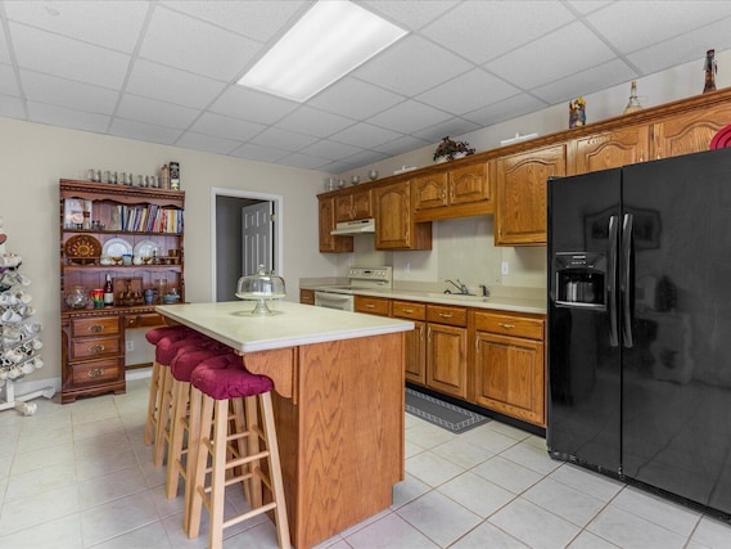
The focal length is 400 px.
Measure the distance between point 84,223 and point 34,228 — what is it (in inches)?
15.9

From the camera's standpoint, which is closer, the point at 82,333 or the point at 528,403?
the point at 528,403

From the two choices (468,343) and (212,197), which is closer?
(468,343)

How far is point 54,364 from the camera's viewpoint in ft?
11.8

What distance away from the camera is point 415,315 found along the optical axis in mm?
3628

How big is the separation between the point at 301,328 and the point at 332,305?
281 centimetres

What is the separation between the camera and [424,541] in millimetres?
1737

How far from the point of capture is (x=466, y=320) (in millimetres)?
3194

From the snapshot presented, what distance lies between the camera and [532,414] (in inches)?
110

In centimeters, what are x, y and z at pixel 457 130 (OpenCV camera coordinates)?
(88, -138, 383)

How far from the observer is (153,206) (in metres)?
3.90

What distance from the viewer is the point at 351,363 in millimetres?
1822

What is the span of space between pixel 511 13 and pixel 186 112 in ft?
8.43

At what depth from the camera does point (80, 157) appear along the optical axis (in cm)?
370

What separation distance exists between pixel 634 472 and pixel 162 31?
11.5ft

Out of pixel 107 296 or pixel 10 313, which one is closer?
pixel 10 313

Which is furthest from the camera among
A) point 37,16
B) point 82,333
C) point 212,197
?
point 212,197

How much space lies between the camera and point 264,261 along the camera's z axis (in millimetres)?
5337

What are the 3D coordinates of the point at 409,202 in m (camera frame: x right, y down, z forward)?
(0.44, -0.74, 4.09)

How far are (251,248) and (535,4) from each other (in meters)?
4.58

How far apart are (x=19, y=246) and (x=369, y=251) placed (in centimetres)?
357

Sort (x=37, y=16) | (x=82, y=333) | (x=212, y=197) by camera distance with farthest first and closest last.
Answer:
(x=212, y=197) > (x=82, y=333) > (x=37, y=16)

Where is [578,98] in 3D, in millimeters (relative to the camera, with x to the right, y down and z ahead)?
(1598, -1323, 3043)
